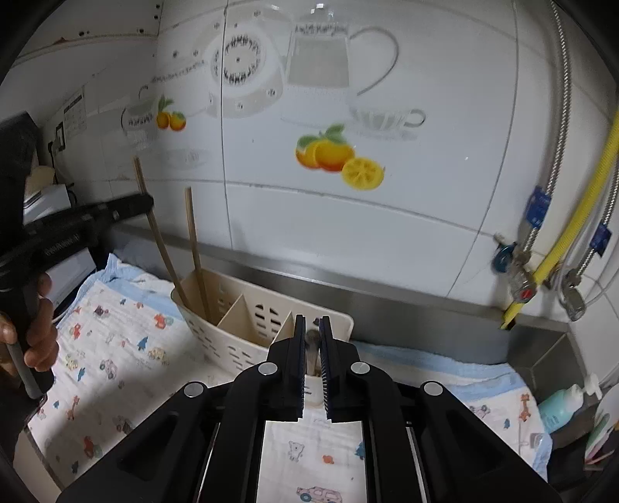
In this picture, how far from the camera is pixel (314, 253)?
Roughly 32.4 cm

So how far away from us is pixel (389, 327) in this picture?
Roughly 32.9 cm

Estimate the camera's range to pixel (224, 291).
Roughly 28.2 cm

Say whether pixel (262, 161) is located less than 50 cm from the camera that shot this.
Yes

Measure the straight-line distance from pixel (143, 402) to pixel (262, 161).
Roughly 37.8 cm

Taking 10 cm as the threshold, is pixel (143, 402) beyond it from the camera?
Yes

